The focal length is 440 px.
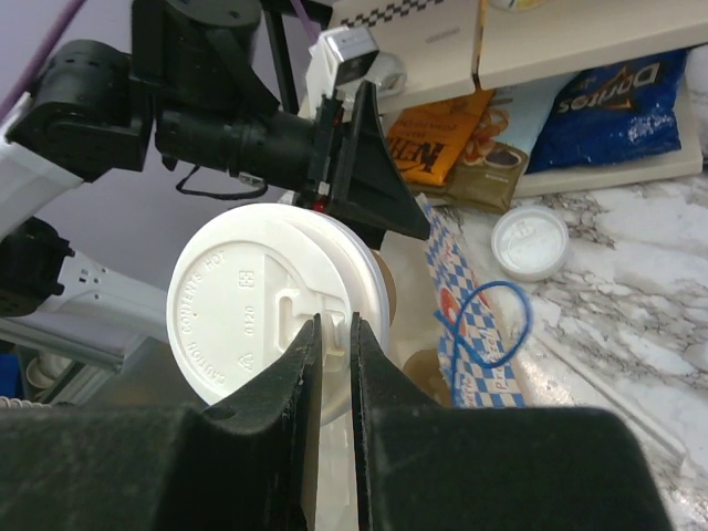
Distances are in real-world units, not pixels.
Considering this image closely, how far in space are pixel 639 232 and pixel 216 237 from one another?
1.830 ft

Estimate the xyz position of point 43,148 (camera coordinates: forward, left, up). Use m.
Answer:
(0.287, 0.209, 0.080)

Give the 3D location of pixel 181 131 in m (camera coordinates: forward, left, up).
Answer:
(0.286, 0.116, 0.091)

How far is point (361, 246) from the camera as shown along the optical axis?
0.508ft

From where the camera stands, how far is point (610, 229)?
557mm

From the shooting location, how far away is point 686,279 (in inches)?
19.43

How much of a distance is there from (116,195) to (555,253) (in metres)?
0.680

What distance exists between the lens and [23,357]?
2.027 meters

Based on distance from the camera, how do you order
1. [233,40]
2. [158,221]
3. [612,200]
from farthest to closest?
1. [158,221]
2. [612,200]
3. [233,40]

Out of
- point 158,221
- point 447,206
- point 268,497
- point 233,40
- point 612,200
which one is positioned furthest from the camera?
point 158,221

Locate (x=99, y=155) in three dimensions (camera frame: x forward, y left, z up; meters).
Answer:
(0.289, 0.173, 0.075)

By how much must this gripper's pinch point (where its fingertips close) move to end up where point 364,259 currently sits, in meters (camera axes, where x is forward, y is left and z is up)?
(0.003, -0.009, 0.023)

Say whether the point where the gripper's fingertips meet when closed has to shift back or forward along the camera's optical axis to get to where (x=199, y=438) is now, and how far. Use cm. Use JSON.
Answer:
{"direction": "back", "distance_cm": 10.8}

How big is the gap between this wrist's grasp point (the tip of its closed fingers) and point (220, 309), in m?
0.047

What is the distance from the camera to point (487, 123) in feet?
2.113

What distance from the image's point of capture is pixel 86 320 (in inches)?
31.73

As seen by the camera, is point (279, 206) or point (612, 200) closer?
point (279, 206)

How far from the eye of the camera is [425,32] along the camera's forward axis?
53.9cm

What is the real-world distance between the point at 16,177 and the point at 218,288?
25.8 cm

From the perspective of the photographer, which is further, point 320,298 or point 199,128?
point 199,128

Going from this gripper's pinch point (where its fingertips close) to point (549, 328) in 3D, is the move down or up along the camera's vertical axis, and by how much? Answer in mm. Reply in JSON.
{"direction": "down", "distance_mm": 55}

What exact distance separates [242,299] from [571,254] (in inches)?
20.47

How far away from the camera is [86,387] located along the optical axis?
0.888m

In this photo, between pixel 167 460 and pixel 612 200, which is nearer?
pixel 167 460

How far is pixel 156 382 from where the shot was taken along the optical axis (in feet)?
2.650

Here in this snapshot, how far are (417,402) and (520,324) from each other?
20.40 inches
